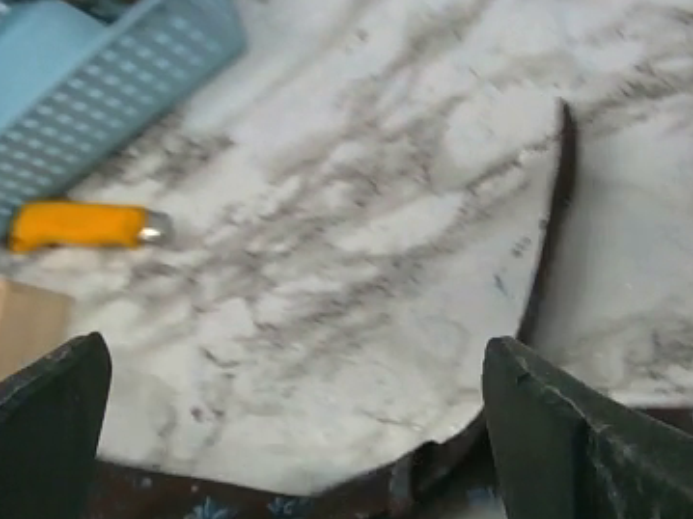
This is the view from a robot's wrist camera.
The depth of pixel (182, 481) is 16.9 inches.
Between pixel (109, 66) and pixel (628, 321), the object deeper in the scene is pixel (109, 66).
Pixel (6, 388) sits 4.5 inches from the camera.
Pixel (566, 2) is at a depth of 15.4 inches.
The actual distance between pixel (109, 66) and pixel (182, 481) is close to 9.9 inches.
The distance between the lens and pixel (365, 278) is 16.1 inches.
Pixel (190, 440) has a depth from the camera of 17.4 inches.
